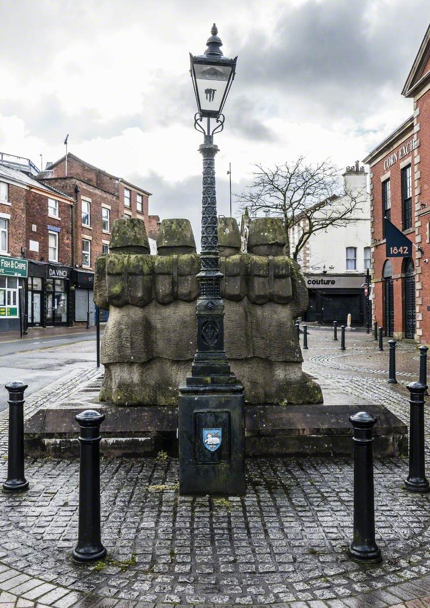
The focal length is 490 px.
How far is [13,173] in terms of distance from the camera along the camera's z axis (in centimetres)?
3225

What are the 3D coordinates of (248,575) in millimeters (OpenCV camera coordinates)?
(200, 1610, 2922)

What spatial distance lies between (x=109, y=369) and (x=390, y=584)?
11.9ft

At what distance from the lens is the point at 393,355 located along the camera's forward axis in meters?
10.6

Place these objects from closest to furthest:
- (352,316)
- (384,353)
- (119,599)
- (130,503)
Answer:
(119,599), (130,503), (384,353), (352,316)

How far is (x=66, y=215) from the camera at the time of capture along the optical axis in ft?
122

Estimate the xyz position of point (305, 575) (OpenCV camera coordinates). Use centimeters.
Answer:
(54, 162, 294)

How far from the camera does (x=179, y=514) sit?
376 cm

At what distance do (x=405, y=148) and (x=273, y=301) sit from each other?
775 inches

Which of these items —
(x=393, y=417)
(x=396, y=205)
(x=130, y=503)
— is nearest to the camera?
(x=130, y=503)

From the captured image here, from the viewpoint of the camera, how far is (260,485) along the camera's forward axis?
4.36 meters

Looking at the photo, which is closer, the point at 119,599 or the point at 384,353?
the point at 119,599

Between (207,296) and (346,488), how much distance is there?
2.08 meters

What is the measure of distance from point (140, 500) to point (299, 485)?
140cm

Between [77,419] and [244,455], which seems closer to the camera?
[77,419]

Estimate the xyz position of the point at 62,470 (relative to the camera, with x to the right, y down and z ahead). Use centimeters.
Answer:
(-148, 162, 481)

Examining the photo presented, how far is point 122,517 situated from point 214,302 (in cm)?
187

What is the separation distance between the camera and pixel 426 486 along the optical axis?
430 centimetres

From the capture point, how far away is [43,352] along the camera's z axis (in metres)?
17.1

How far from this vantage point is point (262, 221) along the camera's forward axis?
18.8 feet

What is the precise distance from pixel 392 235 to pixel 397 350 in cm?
425

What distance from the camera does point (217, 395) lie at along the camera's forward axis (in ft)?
13.5
